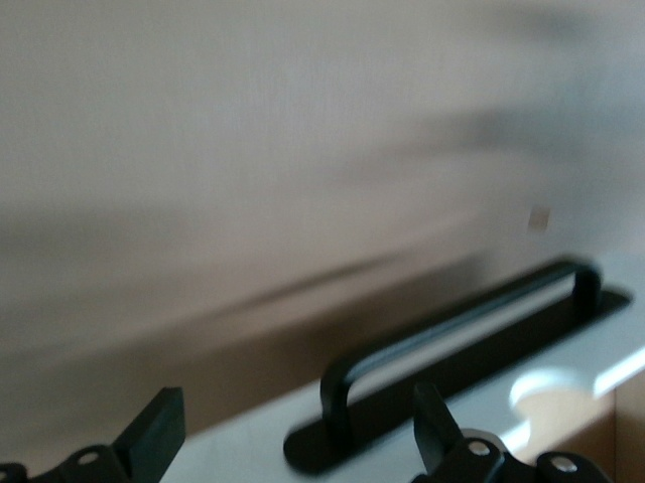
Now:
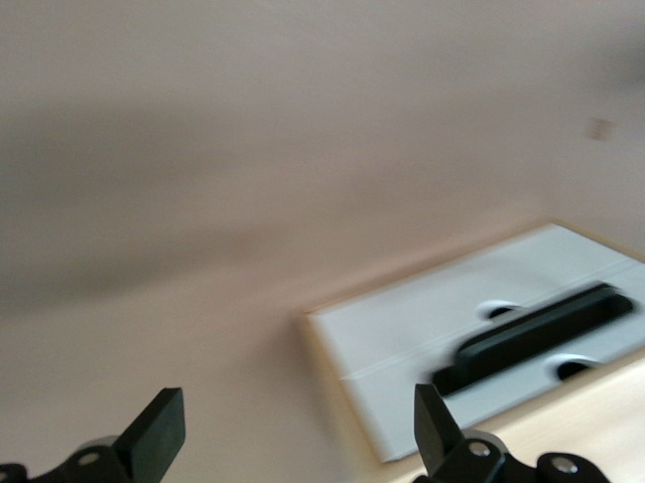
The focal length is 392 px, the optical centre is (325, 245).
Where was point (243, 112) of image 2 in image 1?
[80, 199]
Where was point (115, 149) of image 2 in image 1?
out of view
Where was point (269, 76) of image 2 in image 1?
[119, 155]
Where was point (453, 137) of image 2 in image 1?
[372, 232]
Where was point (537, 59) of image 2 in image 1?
[460, 147]
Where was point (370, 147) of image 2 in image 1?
[266, 244]
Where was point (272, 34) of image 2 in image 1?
[123, 104]
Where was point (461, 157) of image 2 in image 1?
[385, 255]
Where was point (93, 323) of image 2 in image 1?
out of view
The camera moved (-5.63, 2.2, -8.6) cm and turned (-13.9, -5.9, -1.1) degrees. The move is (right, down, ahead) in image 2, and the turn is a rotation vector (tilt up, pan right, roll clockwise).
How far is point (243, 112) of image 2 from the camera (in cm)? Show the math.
Same point in image 1: (80, 199)
Lens distortion: small
Without the rotation = (80, 199) rotated by (13.9, 5.9, 1.1) degrees = (122, 99)
Disparity in x = 122 - 243 = -121 px
Pixels from centre = 122 - 325 = -203 px
Depth = (focal length * move right - pixels from centre * move ahead) / disparity = (392 * (-5.63) - (-203) * (-8.6)) / (-121) = (-2206.96 - 1745.8) / (-121) = -3952.76 / (-121) = 32.7 cm
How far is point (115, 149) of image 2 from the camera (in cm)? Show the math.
Same point in image 1: out of view, so can't triangulate
Depth by eye: about 30.5 cm
